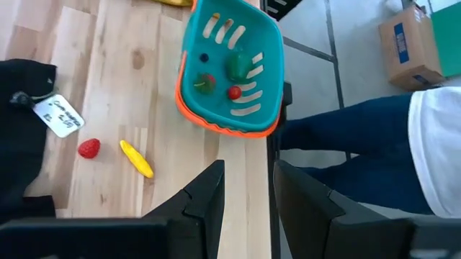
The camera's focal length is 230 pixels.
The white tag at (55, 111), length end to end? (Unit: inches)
2.0 inches.

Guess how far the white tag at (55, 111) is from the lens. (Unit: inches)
11.8 inches.

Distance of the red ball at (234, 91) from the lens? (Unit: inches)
16.9 inches.

